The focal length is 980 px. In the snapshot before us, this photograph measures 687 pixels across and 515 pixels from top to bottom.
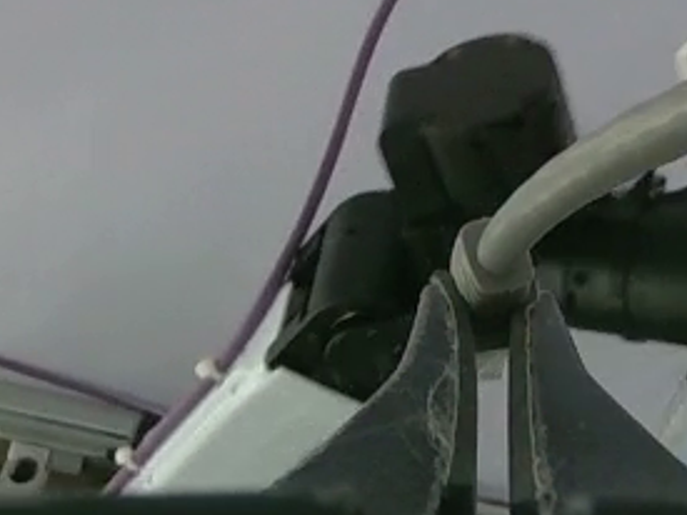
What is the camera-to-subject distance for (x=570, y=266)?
0.369 m

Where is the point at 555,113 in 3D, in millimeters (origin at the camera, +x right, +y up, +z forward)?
(75, 50, 335)

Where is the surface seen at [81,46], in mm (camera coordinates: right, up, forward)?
(-198, 164, 783)

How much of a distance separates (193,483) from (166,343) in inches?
18.34

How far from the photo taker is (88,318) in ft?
3.122

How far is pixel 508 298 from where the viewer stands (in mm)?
134

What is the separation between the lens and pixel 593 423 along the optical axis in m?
0.091

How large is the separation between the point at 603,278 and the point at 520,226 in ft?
0.822

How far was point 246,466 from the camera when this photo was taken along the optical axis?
0.484 meters

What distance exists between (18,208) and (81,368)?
18.3cm

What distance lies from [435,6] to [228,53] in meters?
0.166

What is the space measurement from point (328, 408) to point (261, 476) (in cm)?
7.1

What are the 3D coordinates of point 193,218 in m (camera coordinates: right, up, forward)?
(-0.124, 0.035, 0.871)

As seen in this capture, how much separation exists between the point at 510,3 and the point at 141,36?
0.284 m

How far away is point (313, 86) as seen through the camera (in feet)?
2.553

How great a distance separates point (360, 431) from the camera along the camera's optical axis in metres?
0.094

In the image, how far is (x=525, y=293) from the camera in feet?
0.444

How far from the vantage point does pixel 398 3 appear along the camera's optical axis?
72.5 cm
